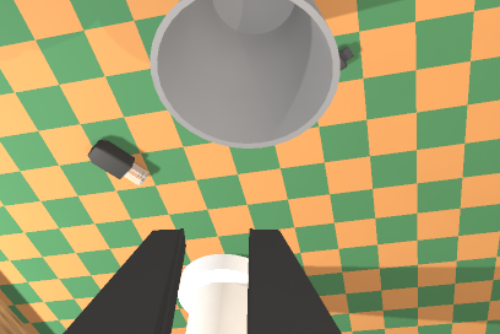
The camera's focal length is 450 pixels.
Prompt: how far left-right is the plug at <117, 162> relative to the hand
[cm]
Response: Left 9.5 centimetres

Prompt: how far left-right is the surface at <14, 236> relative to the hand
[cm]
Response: Left 21.2 centimetres

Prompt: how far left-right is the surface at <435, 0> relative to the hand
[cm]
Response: Right 11.8 centimetres

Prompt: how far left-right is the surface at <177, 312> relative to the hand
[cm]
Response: Left 7.4 centimetres

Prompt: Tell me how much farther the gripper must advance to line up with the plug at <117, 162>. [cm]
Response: 18.1 centimetres

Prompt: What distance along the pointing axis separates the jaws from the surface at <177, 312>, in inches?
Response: 8.0 inches

